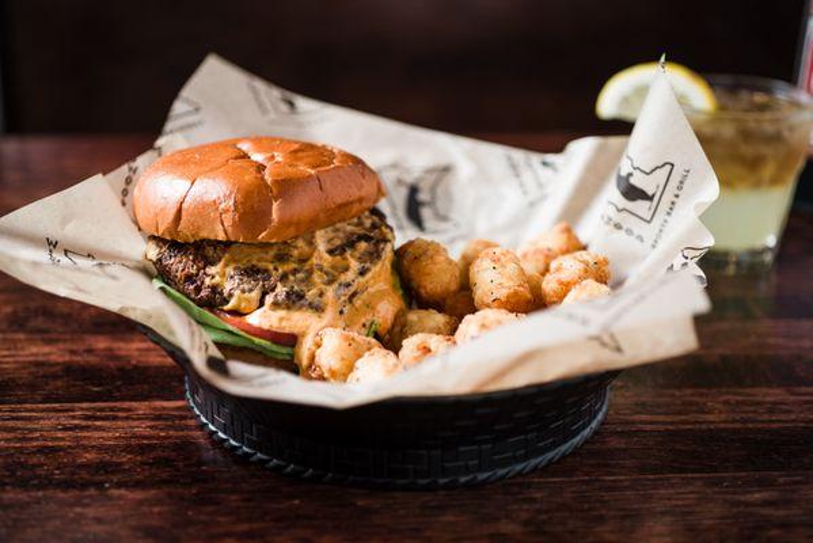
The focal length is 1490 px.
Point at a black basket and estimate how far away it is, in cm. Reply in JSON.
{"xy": [406, 432], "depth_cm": 56.6}
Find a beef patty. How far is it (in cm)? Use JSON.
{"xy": [274, 266], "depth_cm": 67.3}
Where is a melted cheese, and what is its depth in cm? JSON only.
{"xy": [314, 283], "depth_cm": 67.1}
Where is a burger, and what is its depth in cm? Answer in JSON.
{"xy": [269, 243], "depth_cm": 67.9}
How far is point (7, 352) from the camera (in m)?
0.698
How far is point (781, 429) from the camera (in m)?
0.635
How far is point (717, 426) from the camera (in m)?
0.636
